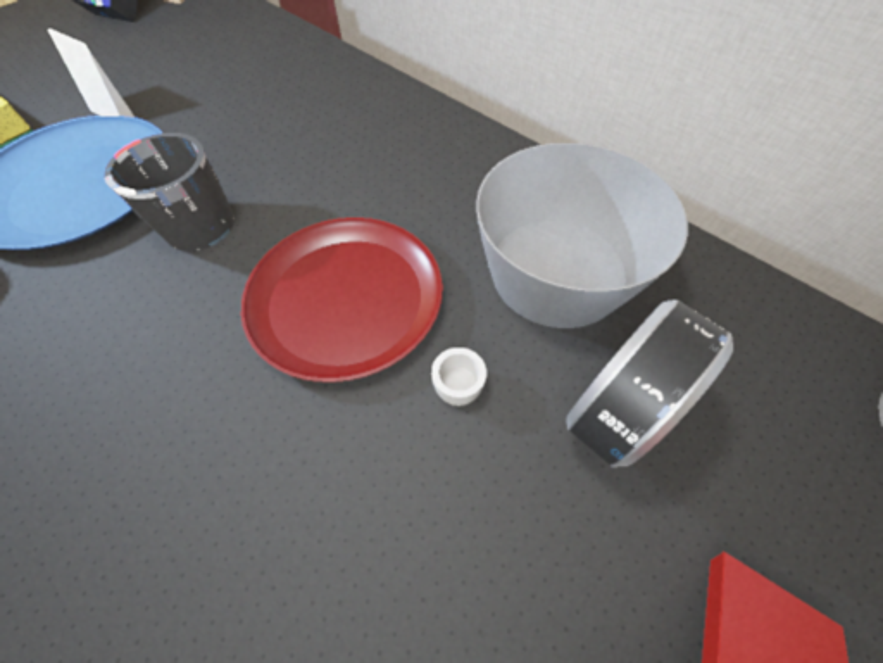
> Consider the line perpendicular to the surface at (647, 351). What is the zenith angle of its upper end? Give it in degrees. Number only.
17
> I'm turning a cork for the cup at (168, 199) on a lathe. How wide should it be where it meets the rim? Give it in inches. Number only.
2
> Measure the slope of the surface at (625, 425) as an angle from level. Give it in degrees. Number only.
60
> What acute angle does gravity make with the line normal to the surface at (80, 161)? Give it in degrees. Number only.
0
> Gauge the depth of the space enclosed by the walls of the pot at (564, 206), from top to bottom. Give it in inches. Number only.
2
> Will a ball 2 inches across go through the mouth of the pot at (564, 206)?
Yes
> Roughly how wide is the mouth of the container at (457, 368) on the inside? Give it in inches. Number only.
1
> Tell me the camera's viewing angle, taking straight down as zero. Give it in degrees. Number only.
31
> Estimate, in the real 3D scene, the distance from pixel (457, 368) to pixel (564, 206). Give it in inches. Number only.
6
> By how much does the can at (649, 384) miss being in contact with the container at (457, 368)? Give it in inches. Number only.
2
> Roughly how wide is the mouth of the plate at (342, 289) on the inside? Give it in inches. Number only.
5
